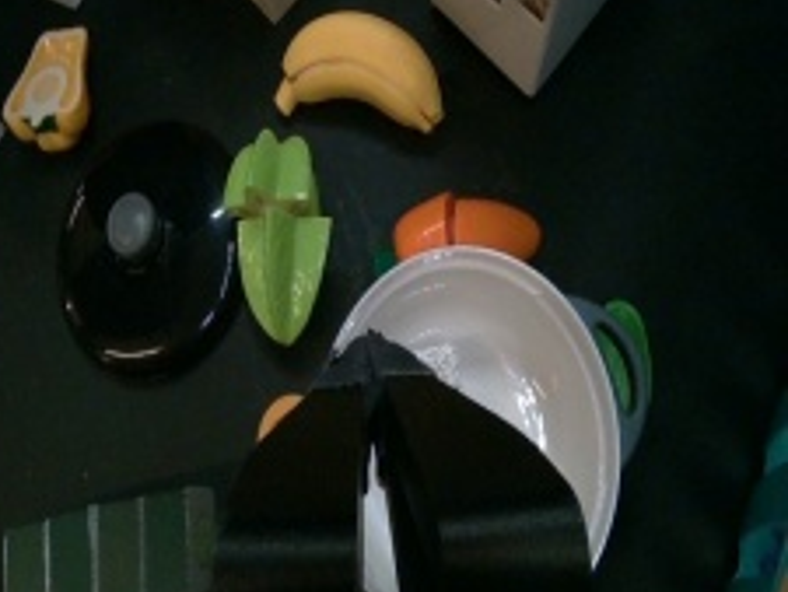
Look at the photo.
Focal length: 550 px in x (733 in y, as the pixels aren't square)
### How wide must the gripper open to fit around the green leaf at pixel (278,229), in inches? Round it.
~2 inches

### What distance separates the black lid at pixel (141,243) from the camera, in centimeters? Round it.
~28 centimeters

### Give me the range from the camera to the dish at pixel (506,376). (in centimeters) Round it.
~25 centimeters

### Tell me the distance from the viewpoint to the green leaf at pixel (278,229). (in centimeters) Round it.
~26 centimeters

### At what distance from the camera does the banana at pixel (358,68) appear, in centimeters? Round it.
~30 centimeters

